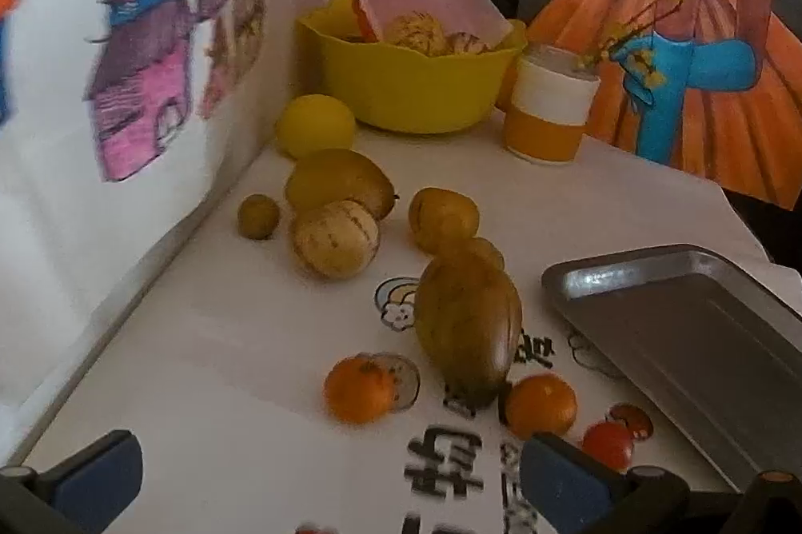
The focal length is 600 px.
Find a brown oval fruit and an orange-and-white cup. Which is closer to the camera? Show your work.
Brown oval fruit: pixel (337, 237), depth ≈ 31.1 cm
Orange-and-white cup: pixel (546, 118), depth ≈ 50.7 cm
Compare the depths: 31.1 < 50.7
Closer: brown oval fruit
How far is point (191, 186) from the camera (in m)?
0.30
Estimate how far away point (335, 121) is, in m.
0.44
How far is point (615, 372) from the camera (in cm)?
29.7
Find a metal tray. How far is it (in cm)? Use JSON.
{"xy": [715, 349], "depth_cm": 32.1}
